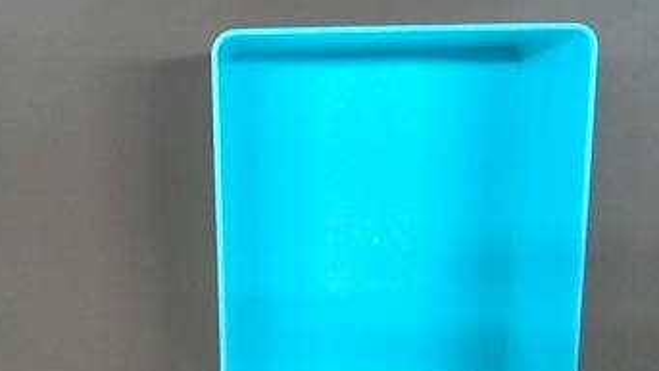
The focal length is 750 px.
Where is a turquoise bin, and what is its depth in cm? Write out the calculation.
Pixel: (406, 166)
Endpoints: (220, 267), (583, 258)
Size in the image = √((583 - 220)² + (267 - 258)²) = 363 px
Real size ≈ 25.2 cm
Distance from the camera = focal length · real size / size in the image = 750 · 25.2 / 363 = 52.1 cm
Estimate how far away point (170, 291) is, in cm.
56.8
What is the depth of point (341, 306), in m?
0.57
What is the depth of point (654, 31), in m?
0.54
